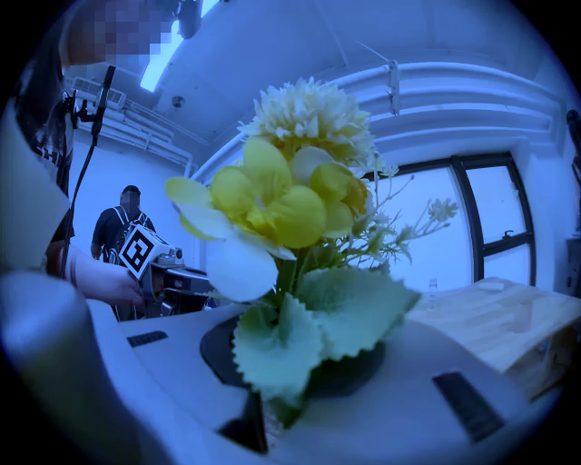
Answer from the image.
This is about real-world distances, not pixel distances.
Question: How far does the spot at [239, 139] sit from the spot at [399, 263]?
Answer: 172.1 centimeters.

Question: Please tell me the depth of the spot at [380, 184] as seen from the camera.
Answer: 118.0 centimeters.

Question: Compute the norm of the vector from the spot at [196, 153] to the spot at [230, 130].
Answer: 79.4 centimeters.

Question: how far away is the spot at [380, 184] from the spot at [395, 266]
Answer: 78.5 centimeters.

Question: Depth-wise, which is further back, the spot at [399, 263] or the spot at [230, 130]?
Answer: The spot at [230, 130].

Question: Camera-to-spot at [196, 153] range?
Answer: 200.9 centimeters.

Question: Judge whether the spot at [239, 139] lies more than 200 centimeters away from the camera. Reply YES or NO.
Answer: NO.

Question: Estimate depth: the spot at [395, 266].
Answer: 101.7 centimeters.

